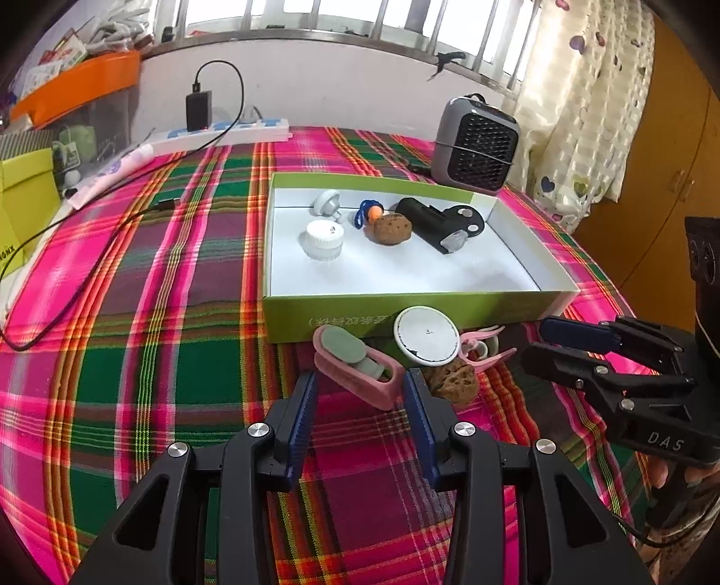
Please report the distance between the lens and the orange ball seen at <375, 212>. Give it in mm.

218 mm

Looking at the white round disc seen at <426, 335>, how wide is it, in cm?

3.4 cm

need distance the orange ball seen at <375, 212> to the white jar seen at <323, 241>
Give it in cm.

6.3 cm

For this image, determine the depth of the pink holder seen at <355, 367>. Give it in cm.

12.4 cm

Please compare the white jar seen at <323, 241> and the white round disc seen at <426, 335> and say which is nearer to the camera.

the white round disc

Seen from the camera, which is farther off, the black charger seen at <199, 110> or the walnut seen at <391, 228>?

the black charger

